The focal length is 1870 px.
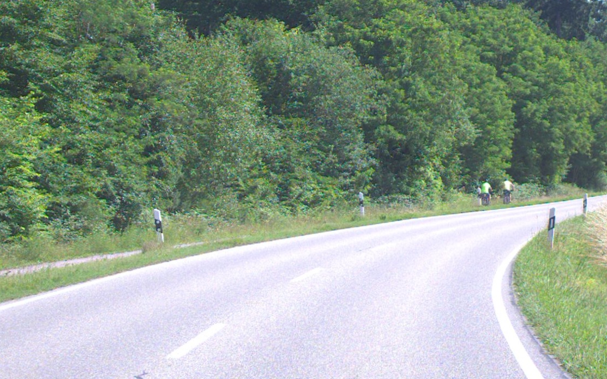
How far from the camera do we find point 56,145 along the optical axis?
5422cm

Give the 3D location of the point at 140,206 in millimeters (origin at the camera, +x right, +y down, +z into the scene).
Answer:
(-5200, 536, 60011)

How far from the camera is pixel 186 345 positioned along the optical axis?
686 inches

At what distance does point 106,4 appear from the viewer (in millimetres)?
61015

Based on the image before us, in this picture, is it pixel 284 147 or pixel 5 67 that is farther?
pixel 284 147

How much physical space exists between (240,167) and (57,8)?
15.8 metres

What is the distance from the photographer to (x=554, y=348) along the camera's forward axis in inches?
675

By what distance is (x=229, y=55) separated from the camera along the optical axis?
7191 cm

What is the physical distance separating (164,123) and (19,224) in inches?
689

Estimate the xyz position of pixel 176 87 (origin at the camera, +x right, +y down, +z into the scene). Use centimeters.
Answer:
(-448, -357, 6598)

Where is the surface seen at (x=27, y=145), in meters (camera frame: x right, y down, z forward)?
(-7.40, -1.18, 50.44)

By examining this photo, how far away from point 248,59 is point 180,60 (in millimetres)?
7006

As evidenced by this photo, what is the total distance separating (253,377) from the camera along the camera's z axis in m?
14.7

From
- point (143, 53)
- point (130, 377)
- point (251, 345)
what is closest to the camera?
point (130, 377)

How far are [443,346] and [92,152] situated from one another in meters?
39.4

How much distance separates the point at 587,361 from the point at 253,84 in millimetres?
56275

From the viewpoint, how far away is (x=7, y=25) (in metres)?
56.5

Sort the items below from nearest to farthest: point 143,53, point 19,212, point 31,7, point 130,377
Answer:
point 130,377 → point 19,212 → point 31,7 → point 143,53

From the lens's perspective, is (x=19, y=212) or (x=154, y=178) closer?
(x=19, y=212)

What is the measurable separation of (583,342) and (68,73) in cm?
4240

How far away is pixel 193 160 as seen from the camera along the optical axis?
66.6 metres

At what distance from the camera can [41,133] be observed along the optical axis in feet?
167

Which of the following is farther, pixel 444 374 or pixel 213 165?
pixel 213 165
